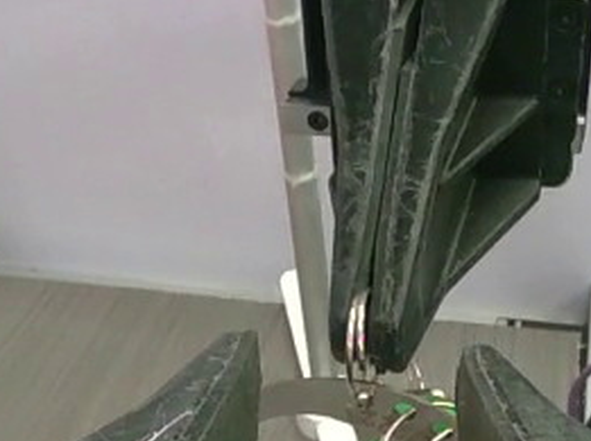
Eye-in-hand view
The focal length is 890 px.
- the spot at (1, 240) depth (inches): 41.3
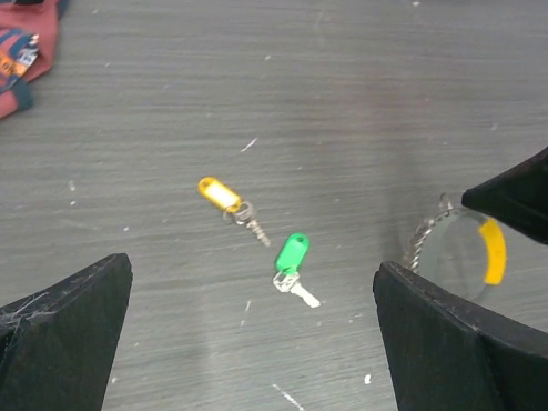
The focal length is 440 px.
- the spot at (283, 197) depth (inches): 18.3
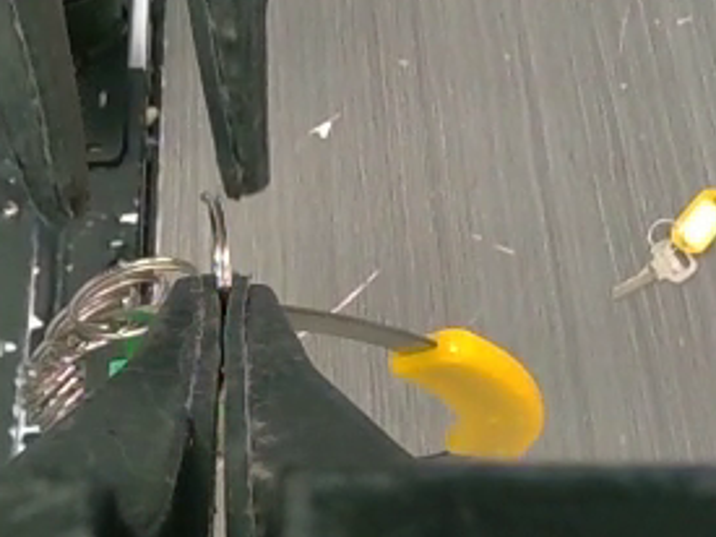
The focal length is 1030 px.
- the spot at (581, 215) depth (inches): 23.9
